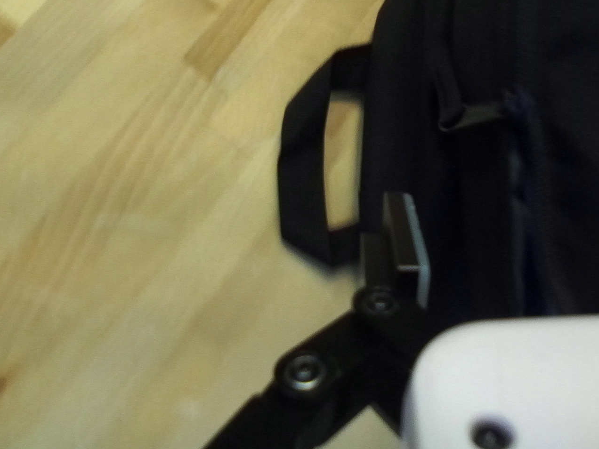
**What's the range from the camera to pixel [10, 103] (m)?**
approx. 0.224 m

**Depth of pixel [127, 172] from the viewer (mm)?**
approx. 242 mm

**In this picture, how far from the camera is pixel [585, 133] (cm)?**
approx. 21.0 cm

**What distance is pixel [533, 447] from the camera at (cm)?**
approx. 6.4 cm

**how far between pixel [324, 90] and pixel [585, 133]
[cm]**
approx. 13.5 cm

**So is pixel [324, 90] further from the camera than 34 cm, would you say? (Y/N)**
N

